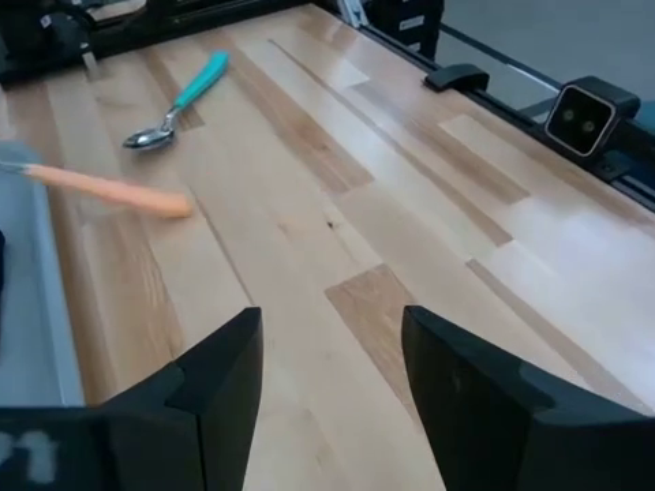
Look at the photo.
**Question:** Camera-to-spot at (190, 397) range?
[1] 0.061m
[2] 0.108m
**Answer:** [1]

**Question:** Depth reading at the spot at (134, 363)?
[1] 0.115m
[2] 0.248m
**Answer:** [2]

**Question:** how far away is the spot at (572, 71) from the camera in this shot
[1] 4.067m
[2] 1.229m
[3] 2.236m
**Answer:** [3]

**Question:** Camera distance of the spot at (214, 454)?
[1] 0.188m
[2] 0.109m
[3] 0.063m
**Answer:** [3]

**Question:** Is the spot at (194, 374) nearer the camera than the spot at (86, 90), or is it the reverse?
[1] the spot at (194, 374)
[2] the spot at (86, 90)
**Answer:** [1]

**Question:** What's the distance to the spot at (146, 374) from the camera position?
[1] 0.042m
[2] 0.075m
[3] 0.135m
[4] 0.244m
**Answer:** [4]

